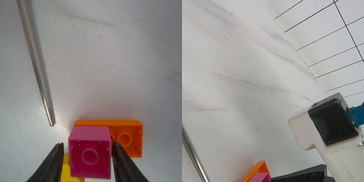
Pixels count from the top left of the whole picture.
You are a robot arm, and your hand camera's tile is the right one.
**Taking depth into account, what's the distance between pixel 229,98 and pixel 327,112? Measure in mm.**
140 mm

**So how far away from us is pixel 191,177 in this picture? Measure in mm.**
173 mm

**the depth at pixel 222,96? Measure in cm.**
25.0 cm

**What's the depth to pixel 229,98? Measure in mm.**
261 mm

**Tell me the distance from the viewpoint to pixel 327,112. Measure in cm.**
16.7 cm

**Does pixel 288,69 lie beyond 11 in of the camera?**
yes

